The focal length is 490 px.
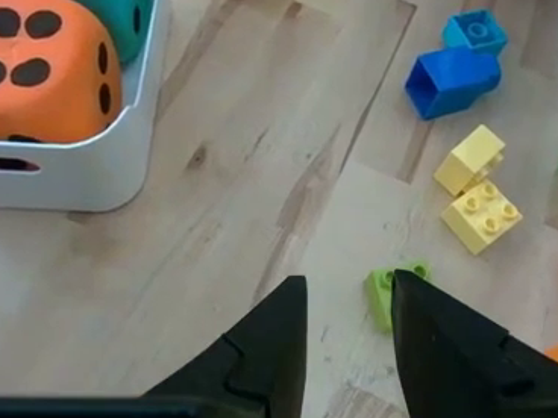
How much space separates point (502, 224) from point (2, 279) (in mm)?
279

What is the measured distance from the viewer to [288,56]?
34.6 cm

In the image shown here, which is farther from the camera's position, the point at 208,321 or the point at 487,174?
the point at 487,174

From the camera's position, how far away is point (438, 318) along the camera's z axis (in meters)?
0.079

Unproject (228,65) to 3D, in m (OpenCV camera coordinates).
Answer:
(-0.034, -0.098, 0.339)

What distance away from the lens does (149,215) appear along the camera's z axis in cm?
28.9

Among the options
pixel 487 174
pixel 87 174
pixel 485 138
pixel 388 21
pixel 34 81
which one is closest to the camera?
pixel 34 81

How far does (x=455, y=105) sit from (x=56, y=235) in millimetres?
262

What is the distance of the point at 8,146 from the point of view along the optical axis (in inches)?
8.35

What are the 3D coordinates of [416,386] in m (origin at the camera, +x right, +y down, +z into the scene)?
(0.025, 0.033, 0.088)

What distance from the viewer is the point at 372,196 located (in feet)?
0.995

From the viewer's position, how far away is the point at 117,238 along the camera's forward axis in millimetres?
282

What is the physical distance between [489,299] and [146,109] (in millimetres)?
224

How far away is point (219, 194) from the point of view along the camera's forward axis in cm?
29.7

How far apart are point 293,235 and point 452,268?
97mm

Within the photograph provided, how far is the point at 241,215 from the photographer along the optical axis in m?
0.292

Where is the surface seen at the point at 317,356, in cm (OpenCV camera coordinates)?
(2.1, 7.9, 26.0)

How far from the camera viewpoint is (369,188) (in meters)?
0.306

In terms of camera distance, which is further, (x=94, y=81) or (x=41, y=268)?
(x=41, y=268)

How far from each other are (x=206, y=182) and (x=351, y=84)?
4.88 inches

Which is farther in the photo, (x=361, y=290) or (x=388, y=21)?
(x=388, y=21)

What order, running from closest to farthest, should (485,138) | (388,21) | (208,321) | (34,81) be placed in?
(34,81) < (208,321) < (485,138) < (388,21)

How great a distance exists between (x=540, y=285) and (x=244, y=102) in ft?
0.715
